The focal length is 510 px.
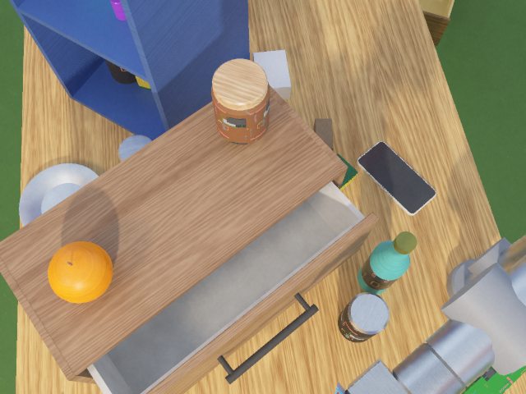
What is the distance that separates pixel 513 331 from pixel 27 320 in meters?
0.79

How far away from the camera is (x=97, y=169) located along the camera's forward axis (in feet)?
3.38

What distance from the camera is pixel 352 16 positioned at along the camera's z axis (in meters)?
1.18

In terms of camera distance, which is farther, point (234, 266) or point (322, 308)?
point (322, 308)

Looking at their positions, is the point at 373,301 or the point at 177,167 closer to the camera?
the point at 177,167

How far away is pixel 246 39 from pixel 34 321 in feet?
2.19

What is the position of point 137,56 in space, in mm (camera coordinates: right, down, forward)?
(-196, -220, 802)

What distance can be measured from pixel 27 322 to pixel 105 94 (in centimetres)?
47.8

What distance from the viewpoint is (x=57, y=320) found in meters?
0.60

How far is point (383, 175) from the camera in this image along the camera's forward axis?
1.02 meters

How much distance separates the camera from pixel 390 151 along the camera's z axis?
3.405 feet

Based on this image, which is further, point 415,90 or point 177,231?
point 415,90

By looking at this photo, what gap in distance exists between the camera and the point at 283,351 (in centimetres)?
89.8

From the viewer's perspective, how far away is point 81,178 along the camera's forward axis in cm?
101.1

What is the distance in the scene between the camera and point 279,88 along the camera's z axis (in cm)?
105.1

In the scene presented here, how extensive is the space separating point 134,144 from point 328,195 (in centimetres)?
38.2

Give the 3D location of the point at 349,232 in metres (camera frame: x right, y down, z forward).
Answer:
(0.110, 0.045, 0.652)
